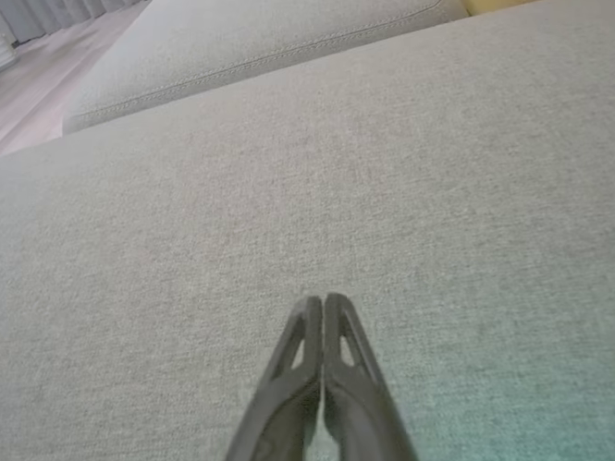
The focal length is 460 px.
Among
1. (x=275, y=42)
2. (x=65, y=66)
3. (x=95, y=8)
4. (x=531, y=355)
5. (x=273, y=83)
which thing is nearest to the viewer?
(x=531, y=355)

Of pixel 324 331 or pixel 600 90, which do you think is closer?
pixel 324 331

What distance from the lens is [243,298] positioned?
17.2 cm

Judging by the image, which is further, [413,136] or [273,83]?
[273,83]

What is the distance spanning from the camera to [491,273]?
149 mm

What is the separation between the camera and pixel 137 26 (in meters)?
0.79

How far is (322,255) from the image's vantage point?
17.7 centimetres

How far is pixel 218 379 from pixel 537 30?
0.28m

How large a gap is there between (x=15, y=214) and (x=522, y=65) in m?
0.31

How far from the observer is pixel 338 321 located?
0.09 meters

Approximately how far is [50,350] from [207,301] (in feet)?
0.23

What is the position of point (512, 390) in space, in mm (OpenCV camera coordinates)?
(57, 44, 121)

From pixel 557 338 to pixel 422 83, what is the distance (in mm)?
177

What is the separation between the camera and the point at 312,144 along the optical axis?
0.24m

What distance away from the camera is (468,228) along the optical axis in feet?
0.55

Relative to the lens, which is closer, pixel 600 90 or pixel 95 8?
pixel 600 90

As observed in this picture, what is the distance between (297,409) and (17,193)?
323mm

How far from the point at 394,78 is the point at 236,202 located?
0.429 ft

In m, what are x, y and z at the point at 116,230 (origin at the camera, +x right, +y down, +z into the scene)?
(-0.097, 0.000, 0.236)

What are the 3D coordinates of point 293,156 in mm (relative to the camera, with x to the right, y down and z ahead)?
(-7, -37, 238)

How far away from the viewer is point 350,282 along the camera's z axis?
0.16 meters

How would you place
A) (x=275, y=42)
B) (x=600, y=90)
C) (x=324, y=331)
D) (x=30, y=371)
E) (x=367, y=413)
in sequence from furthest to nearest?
(x=275, y=42) → (x=600, y=90) → (x=30, y=371) → (x=324, y=331) → (x=367, y=413)

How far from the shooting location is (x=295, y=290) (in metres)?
0.17
